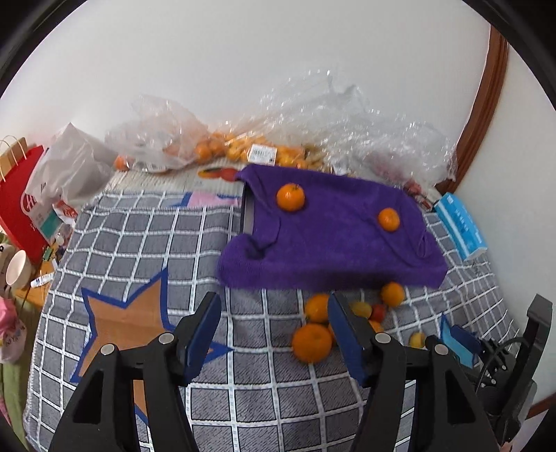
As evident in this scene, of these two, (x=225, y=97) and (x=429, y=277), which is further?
(x=225, y=97)

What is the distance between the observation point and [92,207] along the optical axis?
265 millimetres

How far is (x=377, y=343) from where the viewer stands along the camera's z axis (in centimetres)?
6.9

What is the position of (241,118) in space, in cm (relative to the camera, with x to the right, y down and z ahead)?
(-6.5, -24.4, 37.1)

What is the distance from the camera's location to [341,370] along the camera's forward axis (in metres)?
0.190

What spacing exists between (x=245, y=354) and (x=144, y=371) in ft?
0.498

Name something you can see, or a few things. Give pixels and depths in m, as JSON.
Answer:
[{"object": "orange star", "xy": [129, 313], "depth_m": 0.188}, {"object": "checked cloth", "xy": [146, 243], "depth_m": 0.255}]

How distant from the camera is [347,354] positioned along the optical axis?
78 millimetres

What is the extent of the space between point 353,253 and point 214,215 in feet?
0.683

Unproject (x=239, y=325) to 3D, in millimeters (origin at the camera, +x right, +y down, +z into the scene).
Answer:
(-37, 88, 211)

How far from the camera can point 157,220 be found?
28.2 cm

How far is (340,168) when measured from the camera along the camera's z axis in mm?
398

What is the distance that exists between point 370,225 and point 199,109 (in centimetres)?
42.7

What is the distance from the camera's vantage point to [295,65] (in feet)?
1.100

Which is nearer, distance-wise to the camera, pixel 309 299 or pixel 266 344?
pixel 266 344

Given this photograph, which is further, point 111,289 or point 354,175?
point 354,175

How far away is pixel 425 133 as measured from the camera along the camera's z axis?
0.905ft

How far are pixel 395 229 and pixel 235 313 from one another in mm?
290
